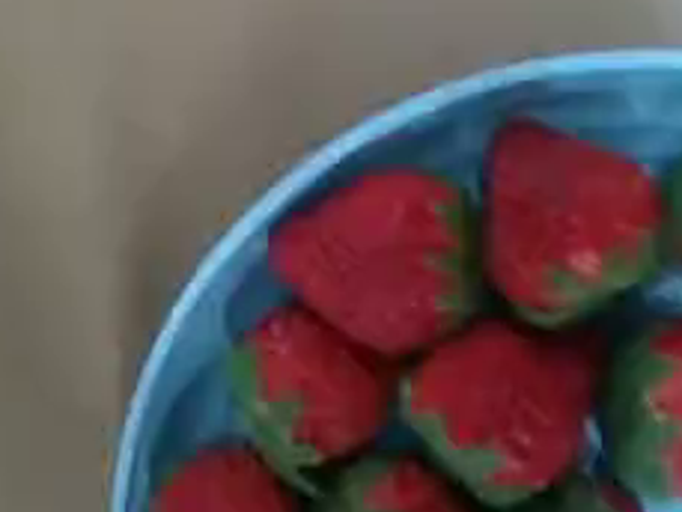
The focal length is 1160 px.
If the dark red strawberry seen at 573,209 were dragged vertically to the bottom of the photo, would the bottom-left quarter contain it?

No.

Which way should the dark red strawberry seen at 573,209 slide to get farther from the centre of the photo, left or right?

Right.

